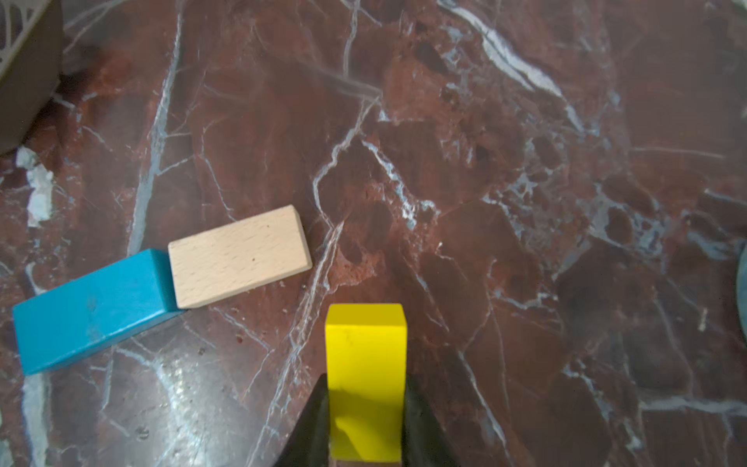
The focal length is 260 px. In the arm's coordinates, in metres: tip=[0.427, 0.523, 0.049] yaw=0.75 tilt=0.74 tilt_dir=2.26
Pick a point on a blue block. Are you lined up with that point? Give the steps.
Blue block: pixel (97, 310)
Where the gripper would land if lowered vertically: (366, 384)
Gap right in the image: about -0.115 m
Gap up in the image: about 0.024 m
Image right, in the arm's axes = (cos(yaw), sin(yaw)) = (cos(0.75), sin(0.75)) = (0.732, 0.682)
Image up, in the arm's axes = (-sin(yaw), cos(yaw)) = (-0.682, 0.732)
Move = gap right * image right + gap up * image up = -0.115 * (0.732, 0.682) + 0.024 * (-0.682, 0.732) = (-0.101, -0.061) m
New position = tip + move = (0.427, 0.523) + (-0.101, -0.061) = (0.326, 0.462) m
Length of the move = sqrt((-0.101)^2 + (-0.061)^2) = 0.118 m
Lined up (within 0.02 m)? 0.118 >= 0.02, so no
